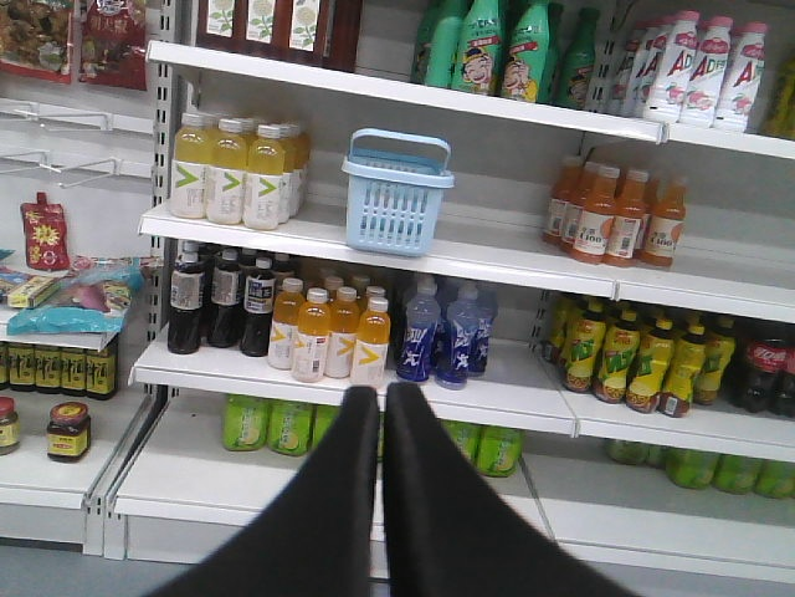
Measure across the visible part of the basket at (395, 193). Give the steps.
Physical size ≈ 16.5 cm
Endpoints: (348, 186), (442, 200)
Size in pixels = √((442 - 348)² + (200 - 186)²) = 95 px
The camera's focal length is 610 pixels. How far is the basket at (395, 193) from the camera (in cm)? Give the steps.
Distance from the camera = focal length · physical size / size in pixels = 610 · 16.5 / 95 = 105.9 cm
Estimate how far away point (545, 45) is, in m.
1.06
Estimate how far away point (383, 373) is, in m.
1.24
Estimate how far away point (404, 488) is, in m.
0.09
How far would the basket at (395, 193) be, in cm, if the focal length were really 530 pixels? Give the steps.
Distance from the camera = focal length · physical size / size in pixels = 530 · 16.5 / 95 = 92.1 cm
